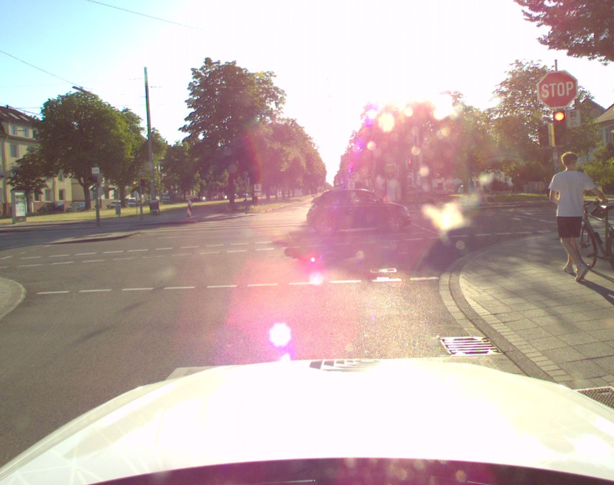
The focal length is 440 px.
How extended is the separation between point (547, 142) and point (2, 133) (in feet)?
232

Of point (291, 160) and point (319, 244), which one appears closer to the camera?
point (319, 244)

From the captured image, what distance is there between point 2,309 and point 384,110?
4103 centimetres

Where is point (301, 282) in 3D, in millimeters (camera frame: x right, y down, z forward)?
(-79, 656, 7512)

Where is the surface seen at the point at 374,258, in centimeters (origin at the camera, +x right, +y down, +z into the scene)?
(150, 34, 955)

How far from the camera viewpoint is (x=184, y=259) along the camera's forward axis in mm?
10755

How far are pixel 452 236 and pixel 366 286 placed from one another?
6.58 metres

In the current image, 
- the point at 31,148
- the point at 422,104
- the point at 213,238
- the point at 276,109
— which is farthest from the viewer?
the point at 31,148

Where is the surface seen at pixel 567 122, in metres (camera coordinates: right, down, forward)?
(19.44, -8.77, 30.35)

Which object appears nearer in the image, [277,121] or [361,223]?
[361,223]

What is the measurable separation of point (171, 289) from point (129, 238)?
389 inches

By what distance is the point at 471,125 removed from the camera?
33.6 metres

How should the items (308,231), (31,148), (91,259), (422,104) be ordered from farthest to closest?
(31,148), (422,104), (308,231), (91,259)

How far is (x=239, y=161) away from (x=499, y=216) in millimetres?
28661

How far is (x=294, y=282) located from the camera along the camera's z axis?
292 inches

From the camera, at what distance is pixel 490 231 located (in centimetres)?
1301

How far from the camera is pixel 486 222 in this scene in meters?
15.8

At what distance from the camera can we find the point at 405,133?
106 ft

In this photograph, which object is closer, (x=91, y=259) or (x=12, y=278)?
(x=12, y=278)

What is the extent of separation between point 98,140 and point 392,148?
40403mm

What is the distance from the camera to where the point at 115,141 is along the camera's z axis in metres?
58.3

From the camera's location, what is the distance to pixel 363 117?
44.5m

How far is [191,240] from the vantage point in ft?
48.0
